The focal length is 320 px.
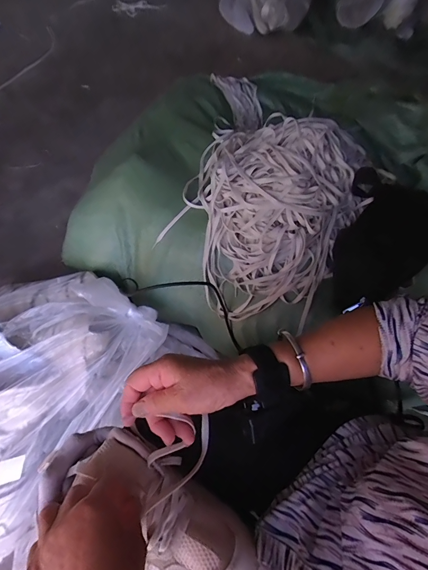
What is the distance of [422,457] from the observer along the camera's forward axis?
0.261 meters

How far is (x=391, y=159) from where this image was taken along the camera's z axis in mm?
828

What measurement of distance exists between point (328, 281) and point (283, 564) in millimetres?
414

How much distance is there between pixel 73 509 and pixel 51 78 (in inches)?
69.96

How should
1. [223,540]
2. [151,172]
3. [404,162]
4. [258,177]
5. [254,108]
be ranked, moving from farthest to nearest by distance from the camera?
[254,108] → [404,162] → [151,172] → [258,177] → [223,540]

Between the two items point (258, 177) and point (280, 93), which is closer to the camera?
point (258, 177)

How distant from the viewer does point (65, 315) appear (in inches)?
24.09

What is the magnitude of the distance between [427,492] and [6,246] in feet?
3.885

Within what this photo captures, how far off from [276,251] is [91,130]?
1.063 m

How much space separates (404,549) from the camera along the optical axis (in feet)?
0.699

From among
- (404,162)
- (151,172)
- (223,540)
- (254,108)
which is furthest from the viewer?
(254,108)

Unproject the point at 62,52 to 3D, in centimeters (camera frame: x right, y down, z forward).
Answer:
(-78.0, -119.9, 167.0)

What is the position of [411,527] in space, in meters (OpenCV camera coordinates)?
(0.133, 0.164, 0.218)

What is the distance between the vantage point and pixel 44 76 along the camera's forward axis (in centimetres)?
149.0

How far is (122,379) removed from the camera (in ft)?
2.057

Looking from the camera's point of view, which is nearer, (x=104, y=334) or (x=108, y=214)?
(x=104, y=334)

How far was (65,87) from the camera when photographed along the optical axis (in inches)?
57.76

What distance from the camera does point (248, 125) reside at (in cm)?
97.4

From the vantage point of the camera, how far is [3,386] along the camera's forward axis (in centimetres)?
56.3

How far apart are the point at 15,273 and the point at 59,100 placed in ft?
2.882

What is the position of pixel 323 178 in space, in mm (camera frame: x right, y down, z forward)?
(197, -192, 583)

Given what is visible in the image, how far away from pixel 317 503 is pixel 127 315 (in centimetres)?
44.5

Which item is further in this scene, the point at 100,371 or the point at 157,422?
the point at 100,371
